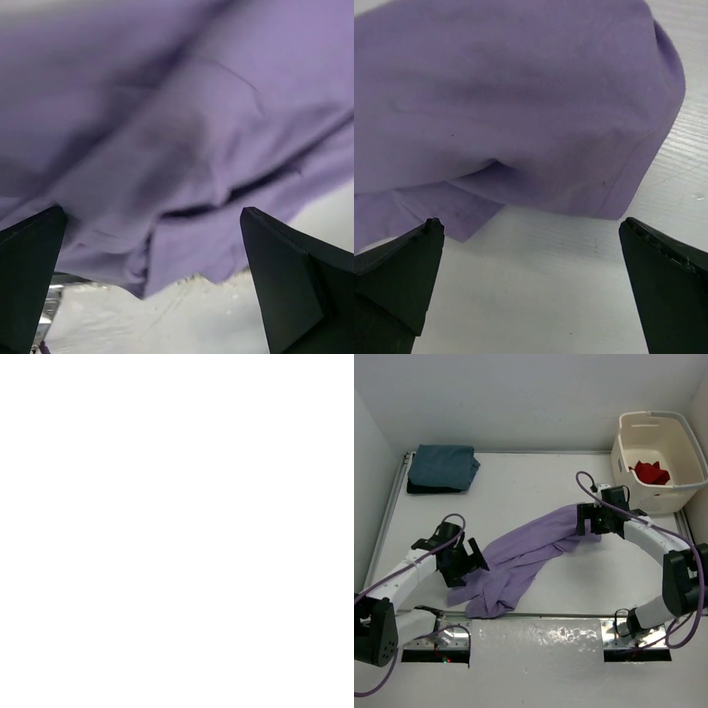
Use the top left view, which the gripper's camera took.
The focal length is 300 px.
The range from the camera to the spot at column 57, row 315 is 0.256 m.
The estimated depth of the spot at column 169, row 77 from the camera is 0.142 m.
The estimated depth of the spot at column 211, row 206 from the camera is 0.192 m.
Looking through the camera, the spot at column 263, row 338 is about 0.602 m away.
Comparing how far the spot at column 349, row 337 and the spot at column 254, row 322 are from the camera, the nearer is the spot at column 349, row 337.
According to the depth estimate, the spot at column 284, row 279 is 0.098 m from the camera.
